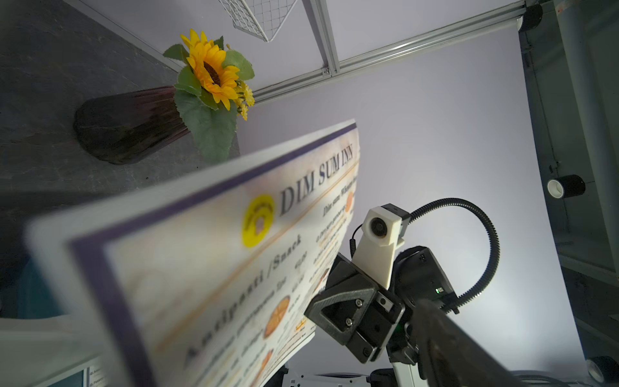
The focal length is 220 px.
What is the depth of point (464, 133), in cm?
70.8
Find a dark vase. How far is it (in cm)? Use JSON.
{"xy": [123, 125], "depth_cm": 32.1}
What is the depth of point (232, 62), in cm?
29.2
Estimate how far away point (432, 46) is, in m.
0.715
